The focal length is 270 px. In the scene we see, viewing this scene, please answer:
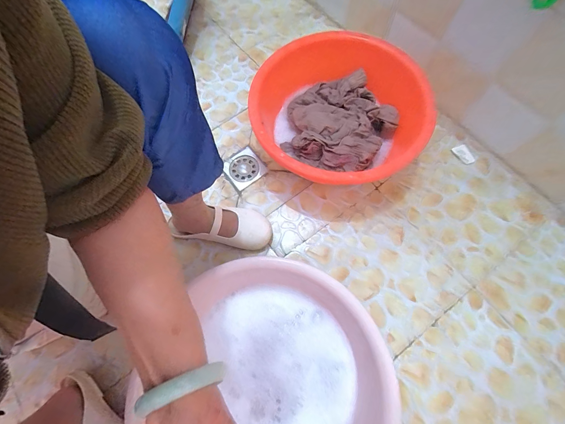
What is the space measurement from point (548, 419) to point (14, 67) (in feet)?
2.852

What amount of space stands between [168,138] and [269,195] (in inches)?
15.85

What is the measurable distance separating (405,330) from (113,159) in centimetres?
59.4

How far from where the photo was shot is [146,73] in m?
0.241

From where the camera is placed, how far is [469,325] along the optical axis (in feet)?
1.820

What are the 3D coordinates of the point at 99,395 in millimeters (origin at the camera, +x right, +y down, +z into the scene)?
(-343, 344, 500)

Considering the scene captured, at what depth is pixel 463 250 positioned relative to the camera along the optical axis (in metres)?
0.605

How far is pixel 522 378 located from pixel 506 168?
45.8 centimetres

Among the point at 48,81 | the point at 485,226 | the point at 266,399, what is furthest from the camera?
the point at 485,226

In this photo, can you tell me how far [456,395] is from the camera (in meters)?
0.520

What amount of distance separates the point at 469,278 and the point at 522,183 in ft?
0.890

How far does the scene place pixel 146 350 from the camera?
0.732 ft

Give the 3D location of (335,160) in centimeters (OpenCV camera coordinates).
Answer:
(12.9, -12.5, 64.8)

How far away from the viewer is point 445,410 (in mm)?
507

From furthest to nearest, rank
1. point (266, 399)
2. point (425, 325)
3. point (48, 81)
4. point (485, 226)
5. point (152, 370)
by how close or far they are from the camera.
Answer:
1. point (485, 226)
2. point (425, 325)
3. point (266, 399)
4. point (152, 370)
5. point (48, 81)

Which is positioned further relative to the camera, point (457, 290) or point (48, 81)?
point (457, 290)

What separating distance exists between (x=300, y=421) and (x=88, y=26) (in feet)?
1.992

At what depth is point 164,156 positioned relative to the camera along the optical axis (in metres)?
0.314

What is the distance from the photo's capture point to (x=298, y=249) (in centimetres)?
63.0

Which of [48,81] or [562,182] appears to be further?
[562,182]

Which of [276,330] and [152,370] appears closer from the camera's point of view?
[152,370]

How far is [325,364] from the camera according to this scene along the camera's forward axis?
500mm

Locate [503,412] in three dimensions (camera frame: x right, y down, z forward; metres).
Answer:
(0.417, 0.376, 0.502)
